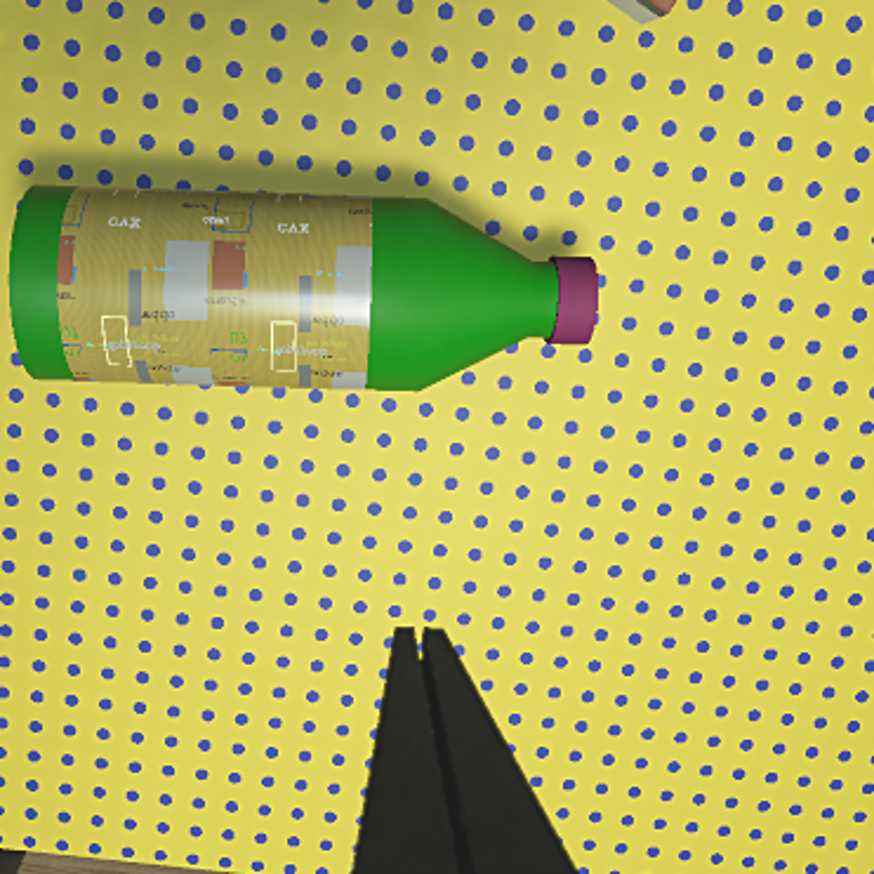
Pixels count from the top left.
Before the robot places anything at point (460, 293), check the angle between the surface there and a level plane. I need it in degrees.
30°
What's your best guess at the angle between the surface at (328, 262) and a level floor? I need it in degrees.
25°
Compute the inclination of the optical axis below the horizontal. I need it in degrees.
73°
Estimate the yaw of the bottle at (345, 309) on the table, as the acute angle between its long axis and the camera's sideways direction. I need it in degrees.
3°
